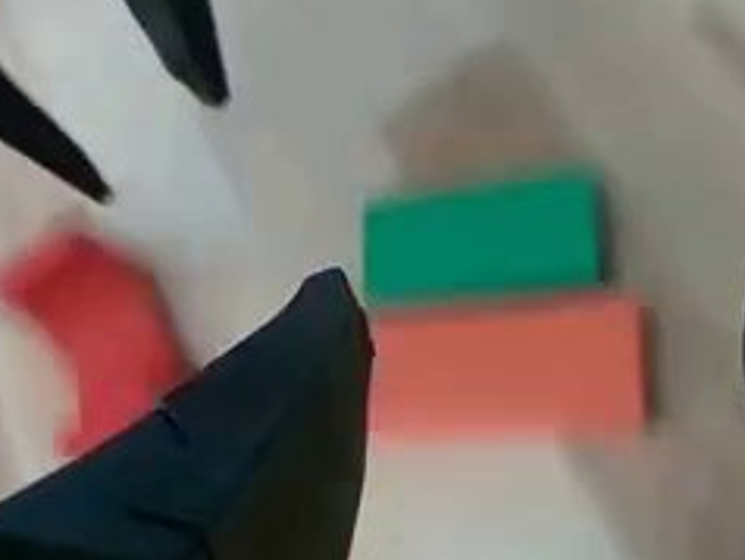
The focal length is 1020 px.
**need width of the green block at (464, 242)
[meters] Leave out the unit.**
0.028

